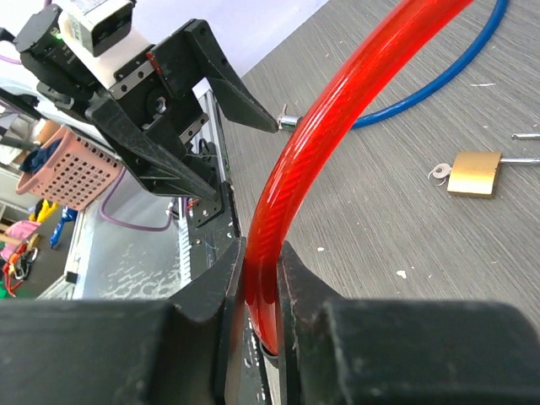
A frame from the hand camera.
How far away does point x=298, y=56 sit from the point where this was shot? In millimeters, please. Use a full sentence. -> Point x=298, y=56 has a depth from the camera of 656 millimeters.
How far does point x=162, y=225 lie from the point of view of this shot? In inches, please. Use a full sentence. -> Point x=162, y=225 has a depth from the camera of 27.0 inches.
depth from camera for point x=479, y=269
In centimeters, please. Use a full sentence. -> In this image, the depth of point x=479, y=269 is roughly 30.1 centimeters.
